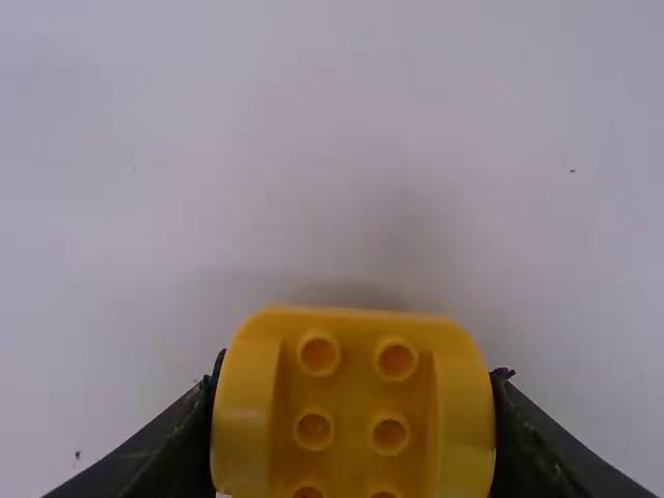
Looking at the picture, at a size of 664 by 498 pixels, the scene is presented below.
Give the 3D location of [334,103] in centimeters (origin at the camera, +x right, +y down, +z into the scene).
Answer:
(-0.2, -4.2, 11.3)

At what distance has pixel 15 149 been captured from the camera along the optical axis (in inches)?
5.06

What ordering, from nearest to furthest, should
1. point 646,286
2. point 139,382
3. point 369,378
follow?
point 369,378 < point 646,286 < point 139,382

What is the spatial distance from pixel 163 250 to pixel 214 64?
2.25 inches

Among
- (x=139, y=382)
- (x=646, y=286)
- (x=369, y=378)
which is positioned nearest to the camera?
(x=369, y=378)

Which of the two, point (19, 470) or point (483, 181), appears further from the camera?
point (19, 470)

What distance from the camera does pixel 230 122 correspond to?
11.8cm

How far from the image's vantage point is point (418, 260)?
11.2cm

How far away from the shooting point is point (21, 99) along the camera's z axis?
0.13 metres

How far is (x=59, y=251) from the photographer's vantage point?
0.420 feet

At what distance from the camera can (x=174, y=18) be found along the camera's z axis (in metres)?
0.12

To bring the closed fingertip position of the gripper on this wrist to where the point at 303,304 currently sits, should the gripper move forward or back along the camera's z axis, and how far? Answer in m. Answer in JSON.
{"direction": "forward", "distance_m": 0.023}

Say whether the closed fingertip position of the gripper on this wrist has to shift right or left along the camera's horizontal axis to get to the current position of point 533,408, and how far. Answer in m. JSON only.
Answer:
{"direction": "right", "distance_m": 0.035}

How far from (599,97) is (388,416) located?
9.5 centimetres

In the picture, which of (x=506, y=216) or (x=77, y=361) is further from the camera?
(x=77, y=361)

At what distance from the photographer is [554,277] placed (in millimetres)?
107

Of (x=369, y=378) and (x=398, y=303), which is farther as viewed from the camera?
(x=398, y=303)

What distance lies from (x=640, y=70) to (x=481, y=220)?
0.05 m

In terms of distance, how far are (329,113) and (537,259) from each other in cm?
6.9

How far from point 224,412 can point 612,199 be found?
4.16 inches

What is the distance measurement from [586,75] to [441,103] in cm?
3.7

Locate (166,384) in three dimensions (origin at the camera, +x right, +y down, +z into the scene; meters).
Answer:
(-0.054, 0.041, 0.125)

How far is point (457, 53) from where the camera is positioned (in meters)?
0.11

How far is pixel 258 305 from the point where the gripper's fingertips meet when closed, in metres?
0.04

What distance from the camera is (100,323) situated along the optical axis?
0.13 meters

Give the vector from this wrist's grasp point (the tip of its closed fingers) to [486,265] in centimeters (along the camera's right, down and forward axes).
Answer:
(3.9, -3.1, 1.4)

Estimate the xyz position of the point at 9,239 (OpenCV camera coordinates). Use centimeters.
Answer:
(-10.8, -0.5, 13.1)
